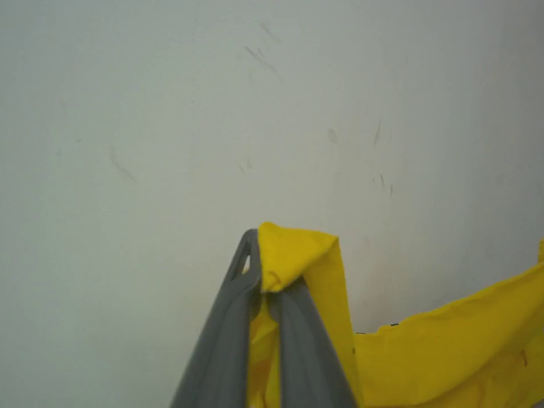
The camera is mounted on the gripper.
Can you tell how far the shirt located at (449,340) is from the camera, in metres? About 0.255 m.
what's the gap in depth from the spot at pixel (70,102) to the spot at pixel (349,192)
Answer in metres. About 0.111 m.
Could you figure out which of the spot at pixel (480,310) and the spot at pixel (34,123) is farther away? The spot at pixel (480,310).
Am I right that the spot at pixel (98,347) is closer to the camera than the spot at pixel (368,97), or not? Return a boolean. True
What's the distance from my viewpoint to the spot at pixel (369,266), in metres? About 0.339 m.
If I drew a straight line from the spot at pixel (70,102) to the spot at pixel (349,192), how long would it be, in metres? About 0.260 m.
